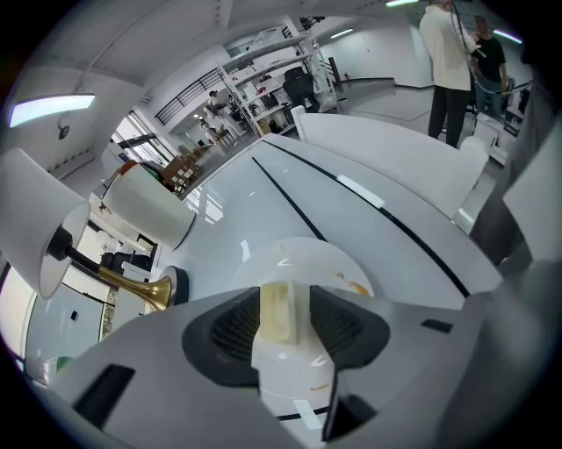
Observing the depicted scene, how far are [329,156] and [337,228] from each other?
16.2 cm

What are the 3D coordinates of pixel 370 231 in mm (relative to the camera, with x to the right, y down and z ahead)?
(95, 9, 130)

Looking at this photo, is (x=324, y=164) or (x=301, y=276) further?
(x=324, y=164)

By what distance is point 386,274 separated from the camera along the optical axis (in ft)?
0.33

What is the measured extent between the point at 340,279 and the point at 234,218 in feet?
0.69

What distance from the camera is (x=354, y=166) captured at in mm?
194

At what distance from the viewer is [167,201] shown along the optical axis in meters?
0.26

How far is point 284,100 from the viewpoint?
6.430 feet

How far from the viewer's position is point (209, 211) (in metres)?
0.32

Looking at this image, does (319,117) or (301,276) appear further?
(319,117)

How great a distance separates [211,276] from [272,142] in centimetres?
43.2

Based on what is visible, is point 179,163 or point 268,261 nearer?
point 268,261

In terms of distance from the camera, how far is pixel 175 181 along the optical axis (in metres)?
2.93

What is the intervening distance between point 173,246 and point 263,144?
43.3 centimetres

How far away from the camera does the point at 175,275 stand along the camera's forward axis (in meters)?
0.19

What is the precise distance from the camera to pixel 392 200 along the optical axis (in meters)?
0.14

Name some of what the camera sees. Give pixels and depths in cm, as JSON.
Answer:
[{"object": "small white plate", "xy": [329, 263], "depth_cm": 12.4}]

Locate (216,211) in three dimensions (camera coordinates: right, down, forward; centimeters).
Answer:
(-16.1, -2.9, 29.9)
